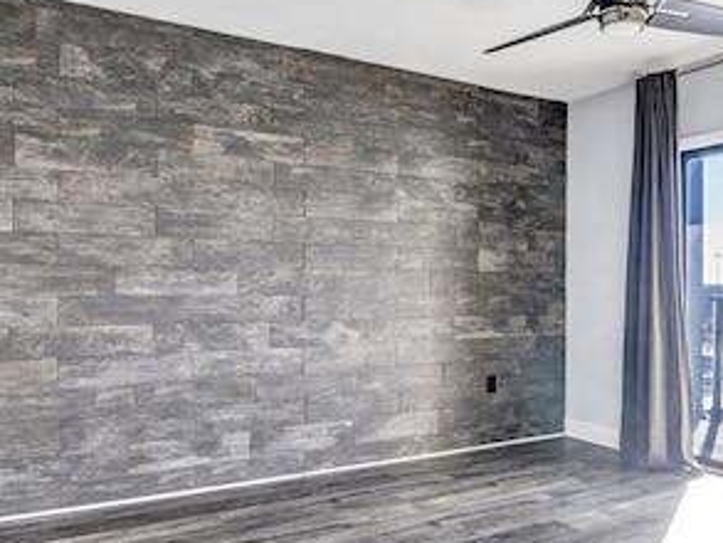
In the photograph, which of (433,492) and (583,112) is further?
(583,112)

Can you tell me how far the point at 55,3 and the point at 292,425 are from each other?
97.9 inches

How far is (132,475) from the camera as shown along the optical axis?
150 inches

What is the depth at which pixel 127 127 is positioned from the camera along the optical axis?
3.86m

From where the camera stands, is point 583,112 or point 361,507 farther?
point 583,112

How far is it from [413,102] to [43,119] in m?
2.08

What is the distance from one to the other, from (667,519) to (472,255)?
7.12 feet

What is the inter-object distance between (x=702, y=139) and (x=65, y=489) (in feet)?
13.2

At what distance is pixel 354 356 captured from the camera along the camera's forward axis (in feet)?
14.3

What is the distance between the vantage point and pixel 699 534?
3014 millimetres

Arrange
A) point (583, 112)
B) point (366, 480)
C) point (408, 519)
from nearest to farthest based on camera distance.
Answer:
point (408, 519), point (366, 480), point (583, 112)

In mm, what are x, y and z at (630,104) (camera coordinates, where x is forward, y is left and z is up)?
(4645, -1873, 1149)

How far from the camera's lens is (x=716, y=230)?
4130 millimetres

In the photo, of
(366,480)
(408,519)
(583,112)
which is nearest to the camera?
(408,519)

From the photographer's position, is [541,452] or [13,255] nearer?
[13,255]

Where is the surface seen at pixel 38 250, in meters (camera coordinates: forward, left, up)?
(3.68, 1.51, 0.09)

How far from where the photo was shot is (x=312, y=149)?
14.0ft

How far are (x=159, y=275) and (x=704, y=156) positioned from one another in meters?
3.32

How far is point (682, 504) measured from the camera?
3.43 m

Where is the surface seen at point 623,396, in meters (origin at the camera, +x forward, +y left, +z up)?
(4.42, -1.75, -0.83)

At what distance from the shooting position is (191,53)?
13.1 ft

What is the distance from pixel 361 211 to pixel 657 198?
185 cm

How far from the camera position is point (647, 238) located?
4216mm
